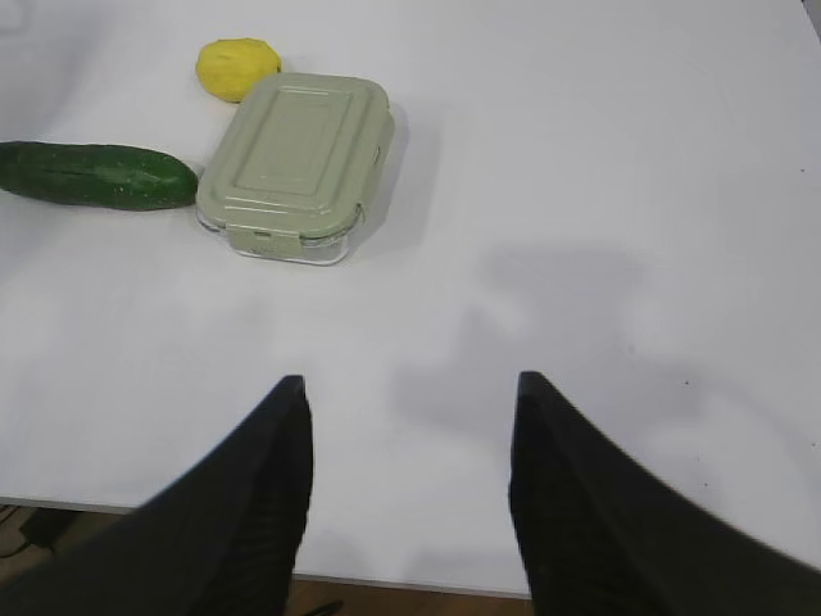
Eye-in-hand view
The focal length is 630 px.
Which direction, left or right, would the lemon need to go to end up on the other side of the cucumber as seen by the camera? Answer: left
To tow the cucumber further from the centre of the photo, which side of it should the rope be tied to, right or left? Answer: left
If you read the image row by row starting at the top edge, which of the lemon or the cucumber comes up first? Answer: the lemon
